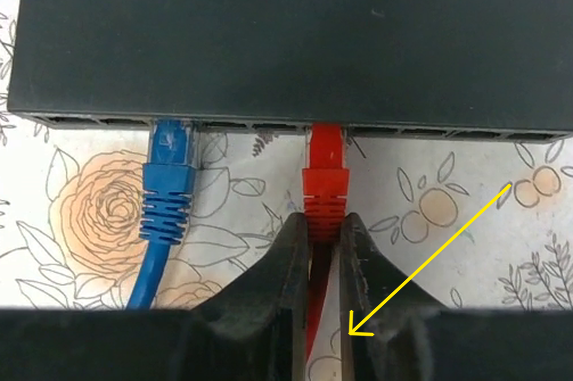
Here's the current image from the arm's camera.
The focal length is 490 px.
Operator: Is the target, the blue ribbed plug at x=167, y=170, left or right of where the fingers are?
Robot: left
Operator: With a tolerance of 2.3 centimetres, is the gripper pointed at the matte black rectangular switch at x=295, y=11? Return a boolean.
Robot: false
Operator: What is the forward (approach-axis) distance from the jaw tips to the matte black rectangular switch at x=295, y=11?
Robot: ~4 centimetres
